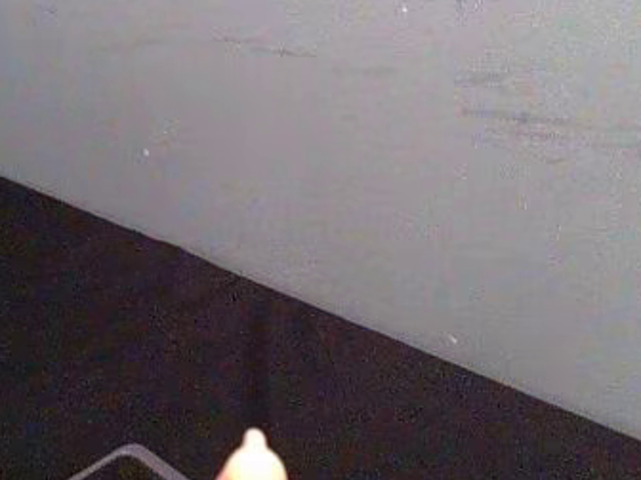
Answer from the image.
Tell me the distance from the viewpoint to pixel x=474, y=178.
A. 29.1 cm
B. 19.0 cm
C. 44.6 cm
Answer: C. 44.6 cm
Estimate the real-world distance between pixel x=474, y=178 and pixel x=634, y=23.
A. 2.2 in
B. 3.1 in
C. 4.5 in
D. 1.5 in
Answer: C. 4.5 in
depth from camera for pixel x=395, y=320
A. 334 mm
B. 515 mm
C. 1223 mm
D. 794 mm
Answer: B. 515 mm
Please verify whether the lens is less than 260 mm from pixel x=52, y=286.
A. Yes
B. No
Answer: B. No
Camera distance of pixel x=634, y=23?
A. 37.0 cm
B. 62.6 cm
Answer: A. 37.0 cm
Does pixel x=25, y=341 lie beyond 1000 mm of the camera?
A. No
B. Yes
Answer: A. No
